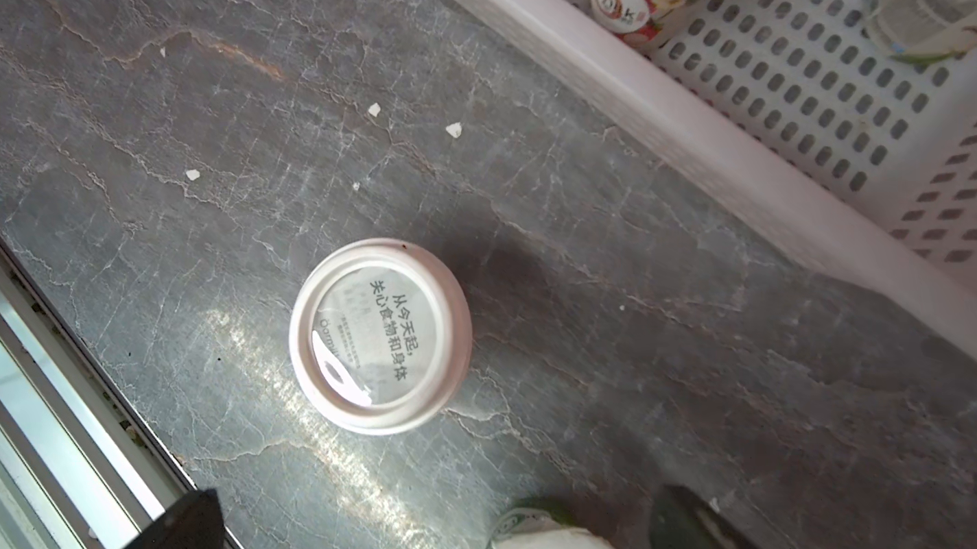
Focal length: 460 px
For a two-finger grasp, how wide is the yogurt cup near 379,316? In cm, please. -> 6.9 cm
Where along the depth axis is the yogurt cup near 379,316, counting from the camera? In cm, please. -> 18.5 cm
